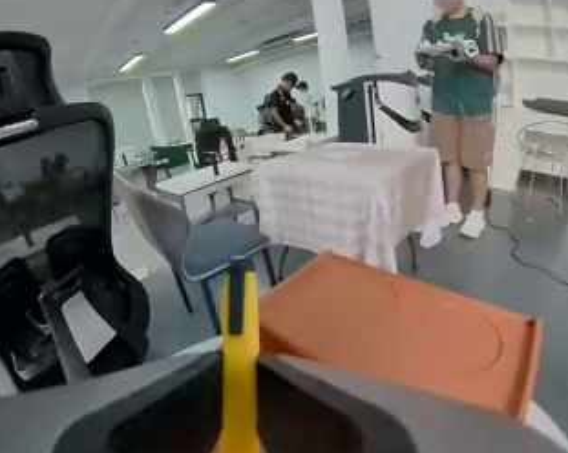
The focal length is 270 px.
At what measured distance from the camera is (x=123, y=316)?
64.6 centimetres

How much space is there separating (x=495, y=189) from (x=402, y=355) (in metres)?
3.251

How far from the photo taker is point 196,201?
6.826 feet

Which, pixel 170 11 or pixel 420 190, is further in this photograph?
pixel 170 11

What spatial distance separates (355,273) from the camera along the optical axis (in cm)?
32.5

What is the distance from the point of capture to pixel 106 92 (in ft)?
15.695

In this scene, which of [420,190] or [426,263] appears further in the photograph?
[426,263]

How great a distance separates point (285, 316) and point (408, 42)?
12.272 ft

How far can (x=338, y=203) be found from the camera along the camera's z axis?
1.044m

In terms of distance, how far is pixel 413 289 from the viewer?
0.285 meters

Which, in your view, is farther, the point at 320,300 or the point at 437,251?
the point at 437,251

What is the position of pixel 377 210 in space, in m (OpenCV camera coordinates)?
(0.325, -0.053, 0.949)

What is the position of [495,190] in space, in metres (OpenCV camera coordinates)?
(2.223, -0.361, 2.564)

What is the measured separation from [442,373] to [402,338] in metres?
0.047

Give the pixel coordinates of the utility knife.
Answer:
(238,326)

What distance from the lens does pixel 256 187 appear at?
4.445ft

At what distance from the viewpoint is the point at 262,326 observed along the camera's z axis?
0.885 ft

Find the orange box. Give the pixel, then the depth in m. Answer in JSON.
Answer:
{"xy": [404, 326], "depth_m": 0.246}

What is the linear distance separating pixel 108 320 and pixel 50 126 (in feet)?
1.517
